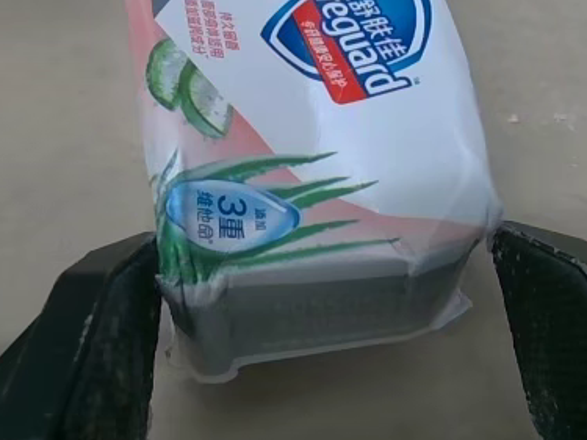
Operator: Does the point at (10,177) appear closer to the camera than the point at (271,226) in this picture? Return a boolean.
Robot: false
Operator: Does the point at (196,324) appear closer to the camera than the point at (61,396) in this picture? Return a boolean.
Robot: false
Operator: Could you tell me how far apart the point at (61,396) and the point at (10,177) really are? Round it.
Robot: 0.10m
